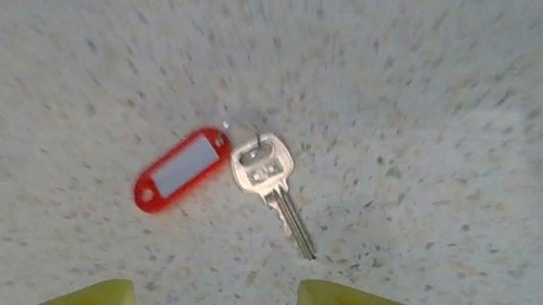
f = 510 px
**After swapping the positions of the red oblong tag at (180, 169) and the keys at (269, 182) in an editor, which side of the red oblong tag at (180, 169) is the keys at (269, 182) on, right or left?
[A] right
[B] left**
B

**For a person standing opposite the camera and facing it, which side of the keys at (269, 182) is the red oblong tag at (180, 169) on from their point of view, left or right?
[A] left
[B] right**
B

